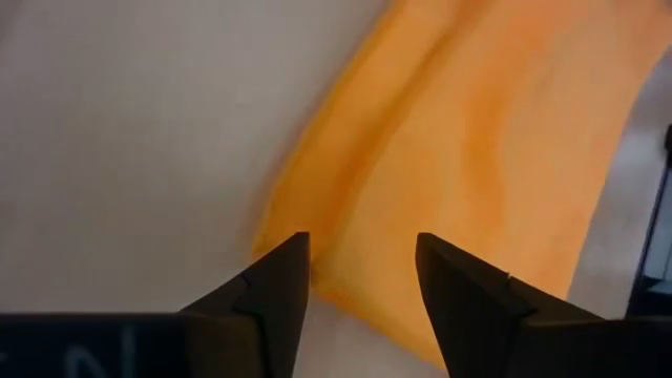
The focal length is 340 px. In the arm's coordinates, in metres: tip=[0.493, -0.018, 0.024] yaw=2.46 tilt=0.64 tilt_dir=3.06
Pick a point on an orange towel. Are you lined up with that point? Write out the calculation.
Orange towel: at (460, 140)
Spot straight below the gripper: (335, 243)
Error right in the picture ≈ 0.069 m
Error up in the picture ≈ 0.044 m
Picture right, in the arm's axes = (cos(yaw), sin(yaw)) = (cos(2.46), sin(2.46)) = (-0.777, 0.630)
Picture up, in the arm's axes = (-sin(yaw), cos(yaw)) = (-0.630, -0.777)
Move = error right × picture right + error up × picture up = 0.069 × (-0.777, 0.630) + 0.044 × (-0.630, -0.777) = (-0.081, 0.009) m
Target = tip + move = (0.493, -0.018) + (-0.081, 0.009) = (0.412, -0.009) m
Distance to move = √((-0.081)² + 0.009²) = 0.081 m
Lined up (within 0.02 m)? 0.081 ≥ 0.02, so no
